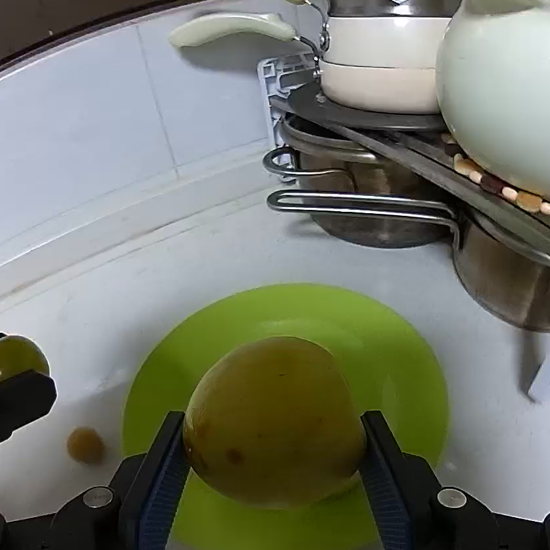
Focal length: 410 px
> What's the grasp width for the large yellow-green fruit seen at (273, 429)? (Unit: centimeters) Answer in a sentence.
A gripper closing on the large yellow-green fruit seen at (273, 429) needs an opening of about 4.5 centimeters.
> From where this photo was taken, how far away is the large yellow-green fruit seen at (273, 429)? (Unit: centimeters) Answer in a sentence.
The z-distance from the camera to the large yellow-green fruit seen at (273, 429) is 9.1 centimeters.
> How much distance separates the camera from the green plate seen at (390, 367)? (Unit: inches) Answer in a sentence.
Along the camera's viewing axis, the green plate seen at (390, 367) is 10.8 inches out.
